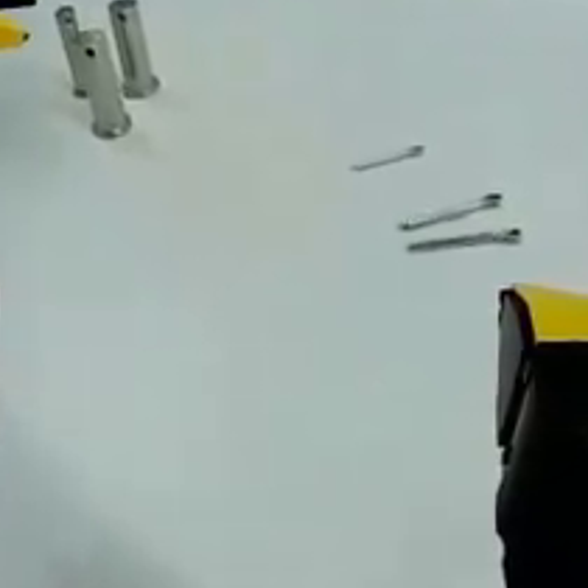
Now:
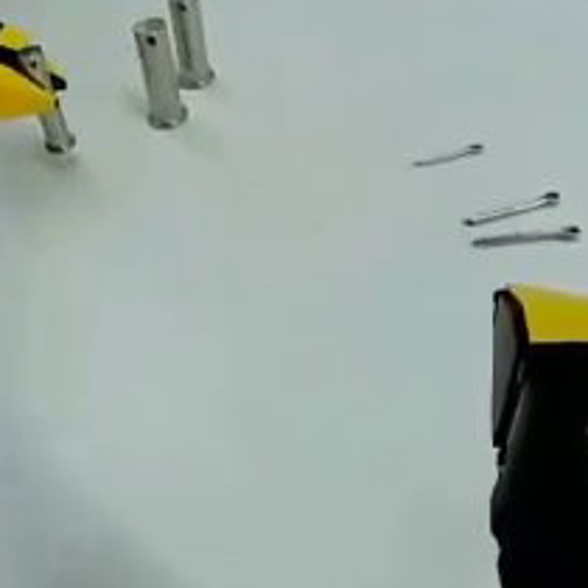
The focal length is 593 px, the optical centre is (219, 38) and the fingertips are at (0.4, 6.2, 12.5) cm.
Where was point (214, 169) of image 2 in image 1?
[162, 174]
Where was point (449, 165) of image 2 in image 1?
[388, 168]
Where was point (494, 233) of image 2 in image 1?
[431, 237]
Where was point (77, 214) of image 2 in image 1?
[38, 217]
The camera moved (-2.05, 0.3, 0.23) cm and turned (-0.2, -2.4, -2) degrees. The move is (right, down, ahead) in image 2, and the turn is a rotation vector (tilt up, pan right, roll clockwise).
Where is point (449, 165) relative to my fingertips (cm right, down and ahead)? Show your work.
In image 1: (388, 168)
Lens distortion: too large to triangulate
Estimated depth ≈ 28.7 cm
Right of the camera ≈ 11.9 cm
Down from the camera ≈ 6.6 cm
Offset = (right, down, depth) - fingertips = (11.9, 6.6, 28.7) - (0.4, 6.2, 12.5) = (11.5, 0.4, 16.2) cm
Between the fingers? no
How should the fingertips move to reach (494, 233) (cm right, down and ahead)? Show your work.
In image 1: (431, 237)
Lens distortion: too large to triangulate
Estimated depth ≈ 24.0 cm
Right of the camera ≈ 12.6 cm
Down from the camera ≈ 8.9 cm
Offset = (right, down, depth) - fingertips = (12.6, 8.9, 24.0) - (0.4, 6.2, 12.5) = (12.2, 2.7, 11.5) cm
Between the fingers? no
